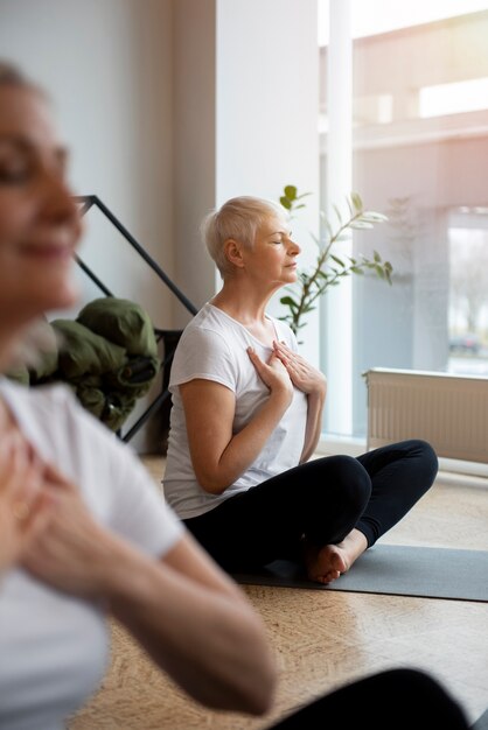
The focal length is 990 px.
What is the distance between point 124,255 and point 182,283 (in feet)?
1.17

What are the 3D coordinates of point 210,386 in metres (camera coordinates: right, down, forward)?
(-0.08, 0.05, 2.43)

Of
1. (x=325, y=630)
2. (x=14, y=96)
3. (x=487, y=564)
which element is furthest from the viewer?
(x=487, y=564)

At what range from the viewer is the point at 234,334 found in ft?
8.44

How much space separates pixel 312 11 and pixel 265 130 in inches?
27.8

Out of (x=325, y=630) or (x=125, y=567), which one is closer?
(x=125, y=567)

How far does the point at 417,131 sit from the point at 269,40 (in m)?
0.86

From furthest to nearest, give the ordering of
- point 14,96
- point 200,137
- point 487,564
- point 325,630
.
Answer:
point 200,137 > point 487,564 > point 325,630 > point 14,96

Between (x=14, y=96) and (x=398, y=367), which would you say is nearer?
(x=14, y=96)

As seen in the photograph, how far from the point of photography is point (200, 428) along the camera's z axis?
2.41 meters

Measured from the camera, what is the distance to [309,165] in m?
5.08

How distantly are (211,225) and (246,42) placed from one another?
2.44m

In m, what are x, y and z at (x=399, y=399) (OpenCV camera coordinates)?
(0.71, 0.16, 4.49)

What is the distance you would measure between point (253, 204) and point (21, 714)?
6.88ft

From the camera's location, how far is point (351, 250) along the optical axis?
512cm

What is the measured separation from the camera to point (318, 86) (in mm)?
5129

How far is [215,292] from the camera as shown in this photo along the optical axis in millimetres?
4828

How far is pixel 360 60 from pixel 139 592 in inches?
184

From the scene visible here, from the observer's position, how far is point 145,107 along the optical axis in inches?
193

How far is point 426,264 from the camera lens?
491cm

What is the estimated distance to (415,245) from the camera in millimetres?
4941

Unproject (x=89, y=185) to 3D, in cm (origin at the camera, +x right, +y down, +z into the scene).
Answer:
(-73, -85, 469)

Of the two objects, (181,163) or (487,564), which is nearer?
(487,564)
